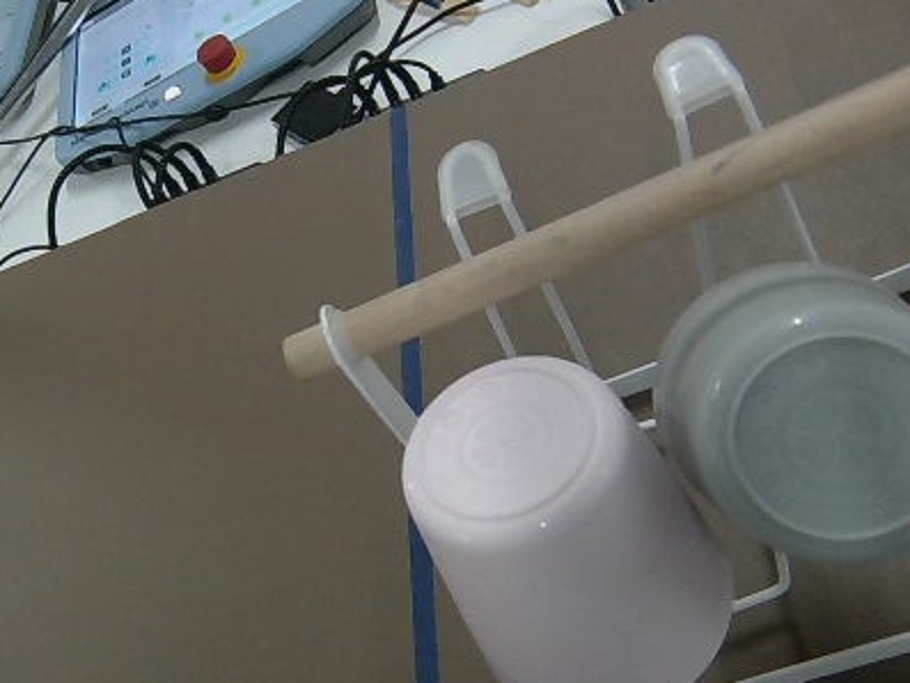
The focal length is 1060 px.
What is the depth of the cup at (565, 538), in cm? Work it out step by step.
Actual span ≈ 6.2 cm
Endpoints: (457, 602), (673, 475)
Span in the image = √((673 - 457)² + (602 - 475)²) = 251 px
Distance = focal length × actual span / span in the image = 1060 × 6.2 / 251 = 26.2 cm
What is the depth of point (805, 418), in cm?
22.6
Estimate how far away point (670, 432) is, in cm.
26.5
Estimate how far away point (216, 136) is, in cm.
83.3
